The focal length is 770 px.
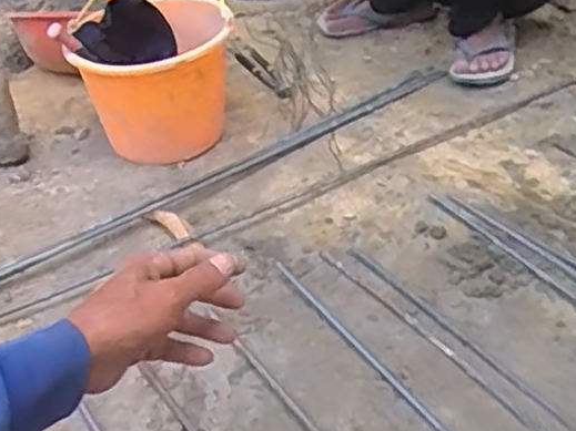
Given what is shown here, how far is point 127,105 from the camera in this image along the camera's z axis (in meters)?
1.173

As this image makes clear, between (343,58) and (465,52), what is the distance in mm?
244

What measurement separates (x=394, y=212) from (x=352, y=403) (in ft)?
1.163

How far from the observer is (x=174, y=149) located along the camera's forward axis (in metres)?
1.260

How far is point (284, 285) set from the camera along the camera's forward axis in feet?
3.459

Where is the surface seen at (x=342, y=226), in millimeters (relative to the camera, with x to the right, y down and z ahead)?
(80, 16, 1149)

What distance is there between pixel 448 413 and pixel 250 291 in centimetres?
30.0

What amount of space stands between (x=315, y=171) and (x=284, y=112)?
0.185 m

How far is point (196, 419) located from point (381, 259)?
361mm

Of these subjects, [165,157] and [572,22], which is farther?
[572,22]

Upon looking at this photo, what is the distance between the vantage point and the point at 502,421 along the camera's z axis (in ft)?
2.869

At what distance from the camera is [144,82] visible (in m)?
1.141

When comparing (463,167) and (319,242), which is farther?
(463,167)

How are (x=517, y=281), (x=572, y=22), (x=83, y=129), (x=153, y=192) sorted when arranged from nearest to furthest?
(x=517, y=281) < (x=153, y=192) < (x=83, y=129) < (x=572, y=22)

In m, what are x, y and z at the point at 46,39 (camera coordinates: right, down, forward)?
(-0.453, -0.331, 1.392)

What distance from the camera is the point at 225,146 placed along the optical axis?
130.4cm

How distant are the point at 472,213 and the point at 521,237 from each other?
0.253 ft

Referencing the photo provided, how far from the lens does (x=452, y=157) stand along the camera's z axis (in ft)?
4.125

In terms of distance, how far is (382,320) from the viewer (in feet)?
3.315

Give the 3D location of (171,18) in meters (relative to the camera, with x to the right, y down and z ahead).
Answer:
(-0.203, -0.344, 1.311)

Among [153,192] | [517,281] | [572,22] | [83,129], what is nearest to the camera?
[517,281]

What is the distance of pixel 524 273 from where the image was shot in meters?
1.060

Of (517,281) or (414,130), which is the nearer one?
(517,281)
